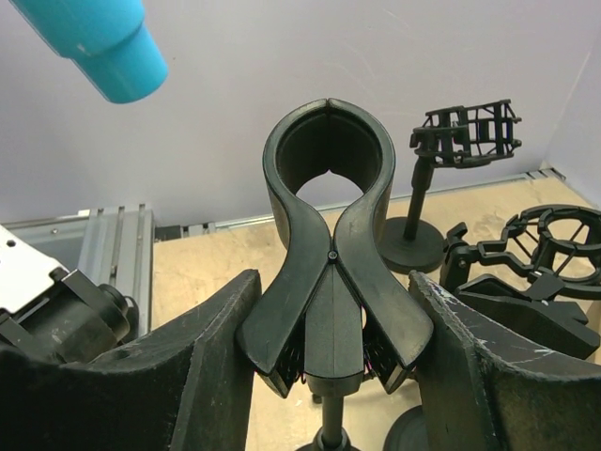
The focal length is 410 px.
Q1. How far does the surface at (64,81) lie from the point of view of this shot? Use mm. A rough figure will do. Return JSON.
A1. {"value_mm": 519}

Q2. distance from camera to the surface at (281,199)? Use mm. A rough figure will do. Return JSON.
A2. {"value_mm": 129}

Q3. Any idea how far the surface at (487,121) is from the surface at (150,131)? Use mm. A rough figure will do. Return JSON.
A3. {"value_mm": 434}

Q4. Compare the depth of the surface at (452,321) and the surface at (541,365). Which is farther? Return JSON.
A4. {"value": "surface at (452,321)"}

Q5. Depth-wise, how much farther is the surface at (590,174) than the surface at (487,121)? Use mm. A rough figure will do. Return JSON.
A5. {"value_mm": 253}

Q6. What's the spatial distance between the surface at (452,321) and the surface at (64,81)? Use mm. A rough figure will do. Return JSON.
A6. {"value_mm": 569}

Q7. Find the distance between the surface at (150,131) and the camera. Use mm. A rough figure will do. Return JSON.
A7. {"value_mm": 578}

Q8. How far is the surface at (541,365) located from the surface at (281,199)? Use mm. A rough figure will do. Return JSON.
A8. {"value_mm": 86}

